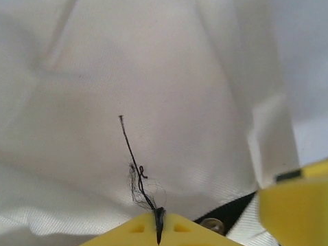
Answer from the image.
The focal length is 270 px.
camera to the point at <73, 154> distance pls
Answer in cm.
~20.1 centimetres.
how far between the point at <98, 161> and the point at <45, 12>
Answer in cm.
~12.2 centimetres.
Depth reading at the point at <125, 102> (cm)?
~21.3 centimetres.
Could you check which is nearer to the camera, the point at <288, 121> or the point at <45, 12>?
The point at <45, 12>.
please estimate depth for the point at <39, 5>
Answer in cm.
~20.5 centimetres.
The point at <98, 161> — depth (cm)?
~20.4 centimetres.
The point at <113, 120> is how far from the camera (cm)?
~21.0 centimetres.
